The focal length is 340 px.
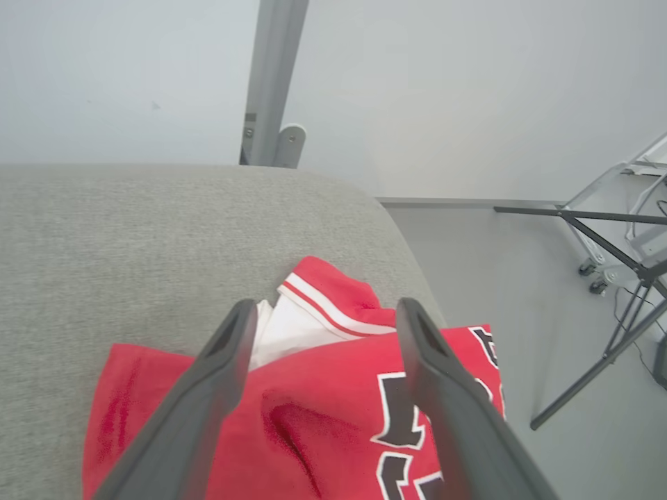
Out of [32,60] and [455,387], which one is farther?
[32,60]

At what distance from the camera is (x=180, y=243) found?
0.878 ft

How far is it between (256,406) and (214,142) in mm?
373

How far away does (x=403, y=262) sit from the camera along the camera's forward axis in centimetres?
35.1

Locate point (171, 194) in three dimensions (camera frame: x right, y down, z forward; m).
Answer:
(-0.143, -0.049, 0.295)

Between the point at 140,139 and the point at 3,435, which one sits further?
the point at 140,139

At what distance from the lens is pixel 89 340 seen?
0.666ft

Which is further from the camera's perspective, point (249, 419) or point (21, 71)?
point (21, 71)

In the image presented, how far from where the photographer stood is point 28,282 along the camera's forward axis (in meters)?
0.210

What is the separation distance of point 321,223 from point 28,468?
0.884ft

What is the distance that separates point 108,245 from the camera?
9.62 inches

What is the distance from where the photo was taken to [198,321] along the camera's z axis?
235 millimetres

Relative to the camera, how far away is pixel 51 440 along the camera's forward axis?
169 mm

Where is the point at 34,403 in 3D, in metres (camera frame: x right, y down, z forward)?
(-0.164, 0.085, 0.175)

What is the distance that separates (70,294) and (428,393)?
0.237 meters

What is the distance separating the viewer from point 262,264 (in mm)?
284

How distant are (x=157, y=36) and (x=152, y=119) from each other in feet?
0.317

